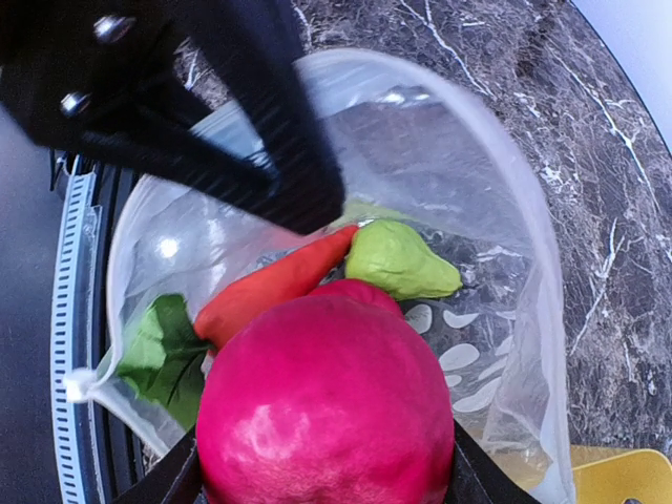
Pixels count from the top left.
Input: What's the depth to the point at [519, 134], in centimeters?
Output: The point at [519, 134] sits about 35.7 centimeters away.
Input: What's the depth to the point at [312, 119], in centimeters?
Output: The point at [312, 119] sits about 6.7 centimeters away.
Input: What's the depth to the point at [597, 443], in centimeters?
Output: The point at [597, 443] sits about 24.8 centimeters away.
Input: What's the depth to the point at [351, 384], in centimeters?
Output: The point at [351, 384] sits about 6.6 centimeters away.
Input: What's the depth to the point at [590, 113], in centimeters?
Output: The point at [590, 113] sits about 36.2 centimeters away.
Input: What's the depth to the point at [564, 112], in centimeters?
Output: The point at [564, 112] sits about 36.5 centimeters away.
